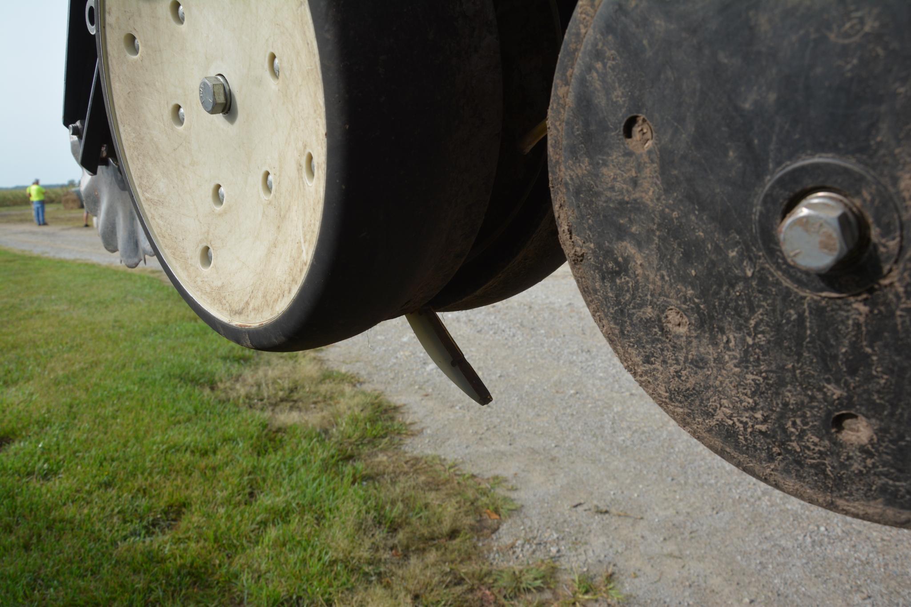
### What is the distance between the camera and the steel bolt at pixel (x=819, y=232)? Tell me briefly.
It's about 41.0 cm away.

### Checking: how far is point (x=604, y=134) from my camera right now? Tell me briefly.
48.7 cm or so.

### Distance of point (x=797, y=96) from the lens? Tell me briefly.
It's roughly 41.4 cm from the lens.

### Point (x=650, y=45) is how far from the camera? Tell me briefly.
About 45.6 cm.

